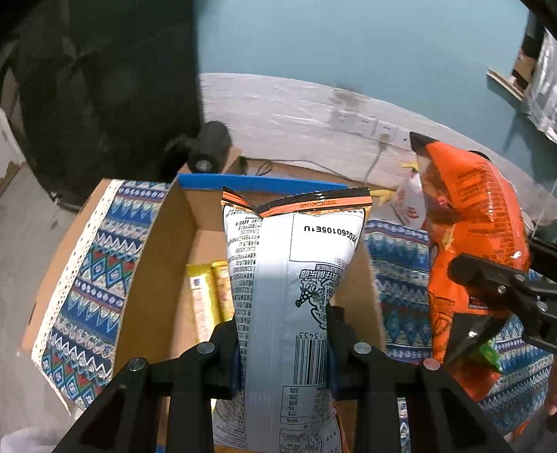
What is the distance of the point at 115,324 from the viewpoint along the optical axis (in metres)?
0.259

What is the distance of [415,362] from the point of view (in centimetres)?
24.7

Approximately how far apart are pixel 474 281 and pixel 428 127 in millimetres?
853

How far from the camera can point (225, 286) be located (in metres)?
0.276

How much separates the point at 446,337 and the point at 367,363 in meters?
0.090

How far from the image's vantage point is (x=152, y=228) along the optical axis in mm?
228

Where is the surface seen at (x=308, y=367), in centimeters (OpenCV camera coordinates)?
(1.1, 5.2, 7.5)

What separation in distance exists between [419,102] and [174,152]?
88.1 centimetres

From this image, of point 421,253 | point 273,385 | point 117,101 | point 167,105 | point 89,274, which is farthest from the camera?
point 167,105

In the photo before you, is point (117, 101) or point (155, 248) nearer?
point (155, 248)

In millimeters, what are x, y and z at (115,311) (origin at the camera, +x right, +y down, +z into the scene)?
(-243, 121, 270)

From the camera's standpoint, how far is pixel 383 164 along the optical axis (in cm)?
88.9

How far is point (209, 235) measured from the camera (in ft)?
1.168

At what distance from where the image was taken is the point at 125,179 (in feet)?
1.817

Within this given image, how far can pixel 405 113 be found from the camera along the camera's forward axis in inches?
27.33

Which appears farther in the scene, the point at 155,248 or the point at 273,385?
the point at 155,248

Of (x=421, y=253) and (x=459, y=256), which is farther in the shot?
(x=421, y=253)

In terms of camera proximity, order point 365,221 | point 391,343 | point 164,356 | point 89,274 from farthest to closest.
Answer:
point 89,274 → point 391,343 → point 164,356 → point 365,221

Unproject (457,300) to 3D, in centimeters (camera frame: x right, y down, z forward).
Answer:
(11.2, 4.4, 11.0)

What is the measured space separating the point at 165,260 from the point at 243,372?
0.220 metres

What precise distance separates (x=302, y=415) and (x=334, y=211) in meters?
0.090

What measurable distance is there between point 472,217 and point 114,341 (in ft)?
1.345

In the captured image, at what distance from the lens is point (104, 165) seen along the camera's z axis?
474 millimetres
